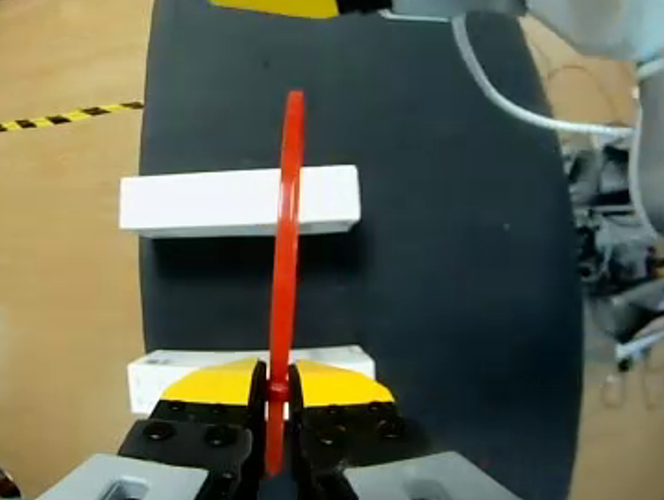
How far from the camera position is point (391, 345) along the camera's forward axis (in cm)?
53.5

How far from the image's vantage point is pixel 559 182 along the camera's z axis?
1.907 ft

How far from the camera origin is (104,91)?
4.240 ft

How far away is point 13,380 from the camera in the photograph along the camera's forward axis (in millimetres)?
1166

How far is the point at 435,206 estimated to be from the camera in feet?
1.832

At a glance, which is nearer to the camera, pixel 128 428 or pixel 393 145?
pixel 393 145

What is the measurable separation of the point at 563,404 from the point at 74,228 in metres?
1.557

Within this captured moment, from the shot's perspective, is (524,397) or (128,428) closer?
(524,397)

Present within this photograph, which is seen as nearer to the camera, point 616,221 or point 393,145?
point 393,145

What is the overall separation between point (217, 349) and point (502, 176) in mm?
495

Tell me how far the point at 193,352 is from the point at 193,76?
0.418 m

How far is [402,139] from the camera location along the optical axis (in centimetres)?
56.3

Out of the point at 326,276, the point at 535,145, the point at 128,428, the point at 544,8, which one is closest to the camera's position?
the point at 544,8

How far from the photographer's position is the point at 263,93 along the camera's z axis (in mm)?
550

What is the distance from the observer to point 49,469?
1.147 metres

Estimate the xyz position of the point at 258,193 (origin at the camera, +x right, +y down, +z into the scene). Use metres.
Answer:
(-0.082, -0.062, 0.425)

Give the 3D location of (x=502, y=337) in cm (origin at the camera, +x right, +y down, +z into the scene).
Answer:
(26.0, 13.9, 55.0)

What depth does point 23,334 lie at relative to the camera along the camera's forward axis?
3.900 feet

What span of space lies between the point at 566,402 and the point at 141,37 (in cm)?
183.0

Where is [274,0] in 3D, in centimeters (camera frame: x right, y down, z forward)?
(-1.9, -9.0, 12.0)

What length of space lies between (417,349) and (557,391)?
0.280m

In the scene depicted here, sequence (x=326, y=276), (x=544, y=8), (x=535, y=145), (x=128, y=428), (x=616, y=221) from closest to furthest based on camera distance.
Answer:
(x=544, y=8)
(x=326, y=276)
(x=535, y=145)
(x=616, y=221)
(x=128, y=428)

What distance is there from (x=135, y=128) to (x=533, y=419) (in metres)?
1.499
